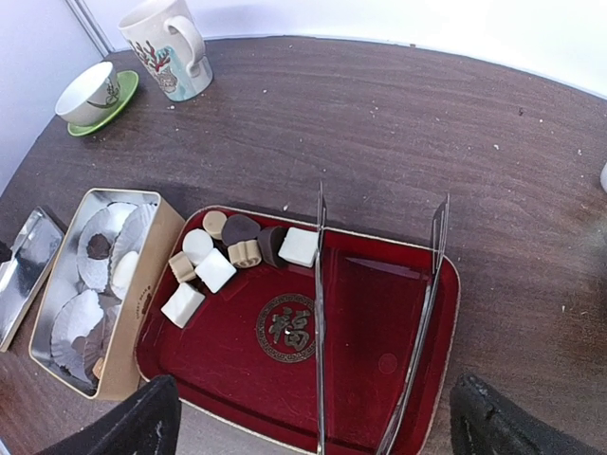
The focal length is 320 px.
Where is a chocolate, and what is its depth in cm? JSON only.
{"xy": [239, 229], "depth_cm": 26.8}
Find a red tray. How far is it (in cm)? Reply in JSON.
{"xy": [253, 381], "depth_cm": 22.6}
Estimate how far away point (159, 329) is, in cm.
25.5
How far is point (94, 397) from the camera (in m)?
0.187
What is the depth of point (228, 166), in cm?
33.2
